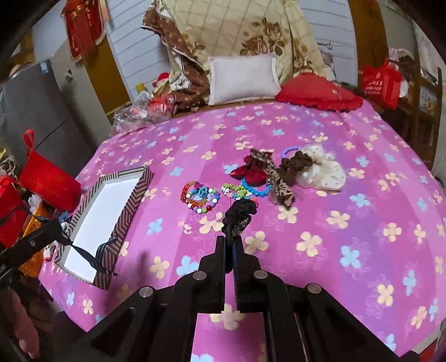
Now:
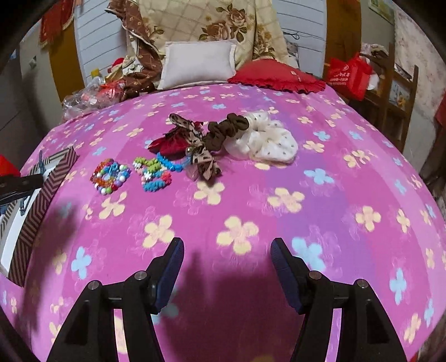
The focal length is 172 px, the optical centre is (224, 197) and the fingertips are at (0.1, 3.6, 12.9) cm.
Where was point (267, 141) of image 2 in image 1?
[324, 174]
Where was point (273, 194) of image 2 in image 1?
[330, 215]
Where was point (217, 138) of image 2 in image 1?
[291, 172]
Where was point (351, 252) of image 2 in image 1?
[378, 256]
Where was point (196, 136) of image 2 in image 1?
[272, 168]
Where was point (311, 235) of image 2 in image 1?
[353, 244]
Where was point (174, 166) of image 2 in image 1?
[258, 192]
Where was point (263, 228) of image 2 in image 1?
[324, 239]
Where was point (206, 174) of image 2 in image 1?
[286, 202]
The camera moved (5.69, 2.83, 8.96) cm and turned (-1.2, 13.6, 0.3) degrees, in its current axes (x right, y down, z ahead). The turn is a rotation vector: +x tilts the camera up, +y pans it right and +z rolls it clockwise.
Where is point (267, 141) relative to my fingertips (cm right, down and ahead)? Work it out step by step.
In image 1: (324, 174)
Lens distortion: large, but it mostly cancels out here
Without the rotation = (324, 174) rotated by (1.2, -13.6, -0.3) degrees = (275, 172)
Shift in y = 172 - 141 = 31 px
Pixels from centre = 172 - 197 = -25 px
Depth = (focal length · move down - pixels from centre · move ahead) / shift = (172 · 2.83 - (-25) · 8.96) / 31 = (486.76 - (-224)) / 31 = 710.76 / 31 = 22.9 cm
Right of the camera ≈ 6.0 cm
Down from the camera ≈ -7.9 cm
From the fingertips = (right, down, depth) - fingertips = (6.0, -7.9, 22.9) - (0.1, 3.6, 12.9) = (5.9, -11.5, 10.0) cm
Would the fingertips close on that exact spot? no
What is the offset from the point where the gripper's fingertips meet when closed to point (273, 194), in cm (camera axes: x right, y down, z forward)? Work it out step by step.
In image 1: (330, 215)
Lens distortion: too large to triangulate
Estimated depth ≈ 19.7 cm
Right of the camera ≈ 5.8 cm
Down from the camera ≈ -0.4 cm
From the fingertips = (right, down, depth) - fingertips = (5.8, -0.4, 19.7) - (0.1, 3.6, 12.9) = (5.7, -4.0, 6.8) cm
Would the fingertips close on that exact spot? no
